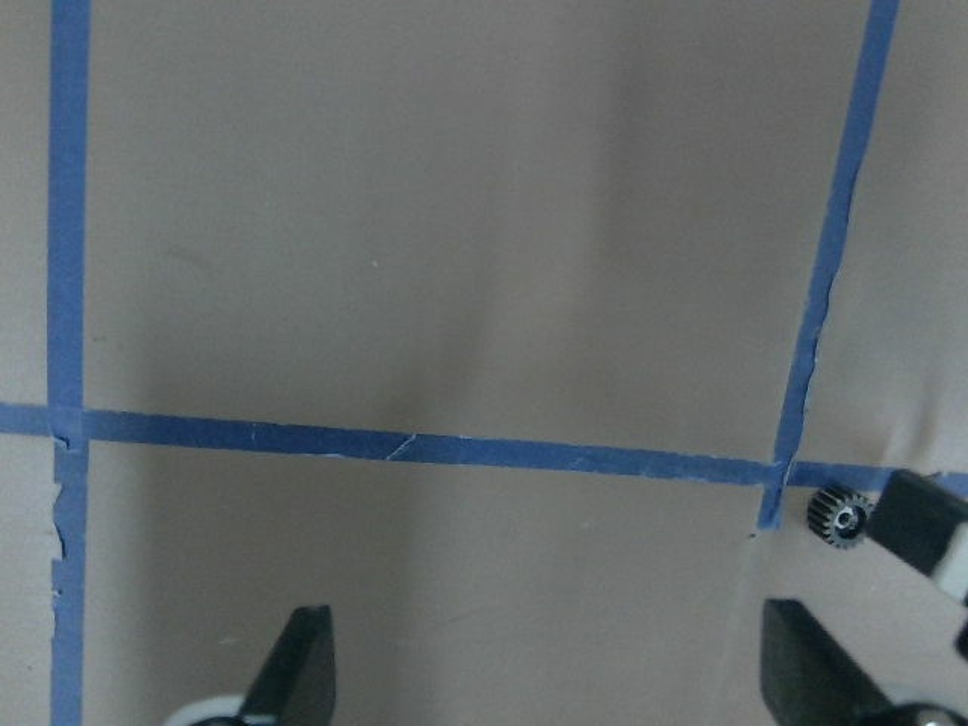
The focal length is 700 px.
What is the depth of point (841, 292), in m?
0.249
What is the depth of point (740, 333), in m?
0.246
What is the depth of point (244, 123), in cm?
20.9
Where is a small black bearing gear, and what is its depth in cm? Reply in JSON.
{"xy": [838, 513], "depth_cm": 25.8}
